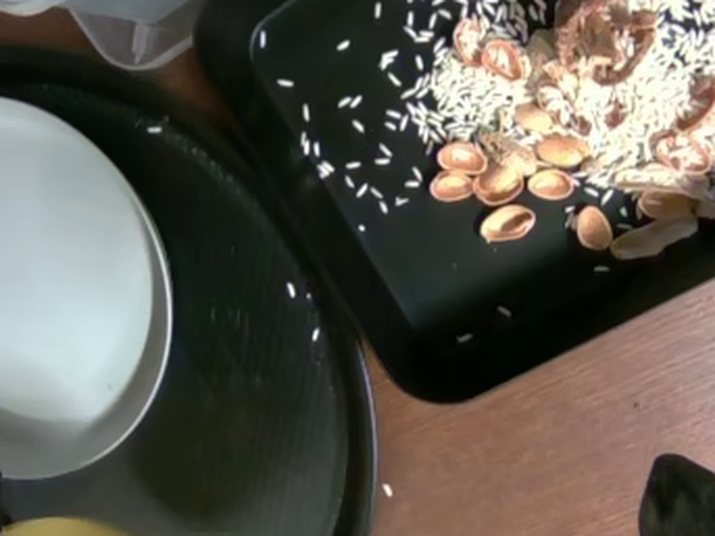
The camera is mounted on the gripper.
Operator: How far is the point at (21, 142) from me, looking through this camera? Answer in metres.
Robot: approximately 0.314 metres
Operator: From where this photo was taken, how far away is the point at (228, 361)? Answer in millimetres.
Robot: approximately 321 millimetres
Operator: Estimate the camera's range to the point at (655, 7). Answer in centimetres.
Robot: approximately 25.8 centimetres
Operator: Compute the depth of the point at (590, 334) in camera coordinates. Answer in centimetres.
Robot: approximately 26.9 centimetres
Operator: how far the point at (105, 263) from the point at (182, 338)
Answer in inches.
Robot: approximately 2.1 inches
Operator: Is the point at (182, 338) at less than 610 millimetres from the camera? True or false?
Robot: true
